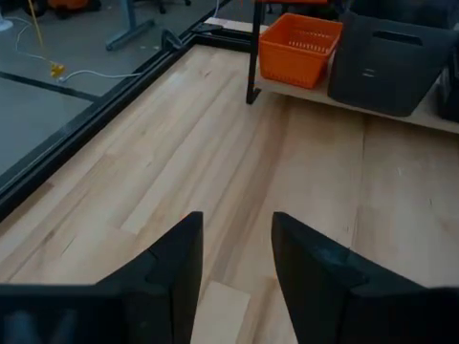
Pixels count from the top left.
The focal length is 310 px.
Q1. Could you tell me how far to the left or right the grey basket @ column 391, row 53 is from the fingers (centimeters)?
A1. Right: 21.9 centimeters

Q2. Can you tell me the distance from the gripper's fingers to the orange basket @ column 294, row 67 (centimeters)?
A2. 43.4 centimeters

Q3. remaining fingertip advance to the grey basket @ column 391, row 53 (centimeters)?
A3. 33.4 centimeters

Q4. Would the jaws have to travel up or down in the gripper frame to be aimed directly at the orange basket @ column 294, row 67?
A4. Up

